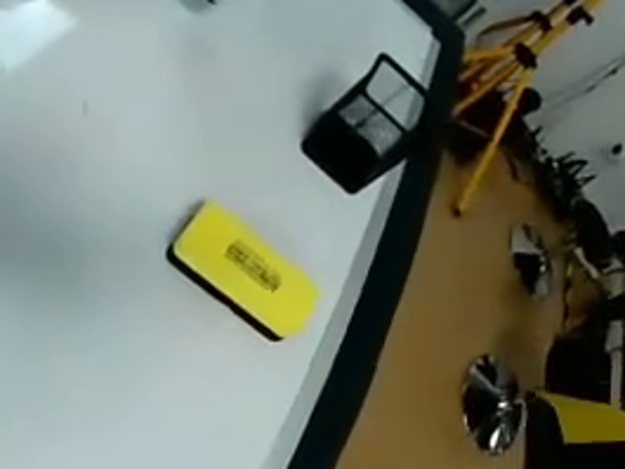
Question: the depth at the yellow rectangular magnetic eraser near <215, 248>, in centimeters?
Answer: 34.4 centimeters.

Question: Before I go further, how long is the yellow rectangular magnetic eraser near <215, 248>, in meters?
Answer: Maybe 0.110 meters.

